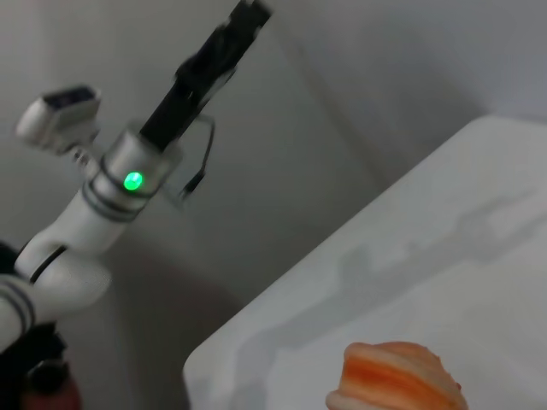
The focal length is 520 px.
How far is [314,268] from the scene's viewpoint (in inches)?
18.13

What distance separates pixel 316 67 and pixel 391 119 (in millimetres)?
110

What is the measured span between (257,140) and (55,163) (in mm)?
226

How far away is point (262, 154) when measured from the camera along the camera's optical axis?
636 mm

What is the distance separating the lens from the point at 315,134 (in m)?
0.657

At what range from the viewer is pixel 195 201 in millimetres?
617

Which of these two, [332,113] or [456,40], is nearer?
[456,40]

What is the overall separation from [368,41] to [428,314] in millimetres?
282

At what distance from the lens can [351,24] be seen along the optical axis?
50.9 centimetres

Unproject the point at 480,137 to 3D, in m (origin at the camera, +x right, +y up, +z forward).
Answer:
(0.177, 0.060, 0.458)

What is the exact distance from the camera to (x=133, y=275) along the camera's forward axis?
611mm

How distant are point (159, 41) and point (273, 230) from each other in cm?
26.9

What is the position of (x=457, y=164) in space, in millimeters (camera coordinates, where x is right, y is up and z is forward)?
(154, 36, 450)

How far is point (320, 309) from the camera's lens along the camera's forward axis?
0.413 m

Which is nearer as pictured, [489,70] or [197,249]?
[489,70]

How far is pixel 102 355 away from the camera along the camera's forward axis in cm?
62.3

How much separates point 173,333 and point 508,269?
44.5cm

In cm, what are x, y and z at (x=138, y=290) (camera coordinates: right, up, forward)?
(-16.8, -10.1, 61.9)

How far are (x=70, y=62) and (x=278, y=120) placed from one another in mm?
238

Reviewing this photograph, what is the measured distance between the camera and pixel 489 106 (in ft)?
1.447

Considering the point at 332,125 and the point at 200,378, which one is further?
the point at 332,125
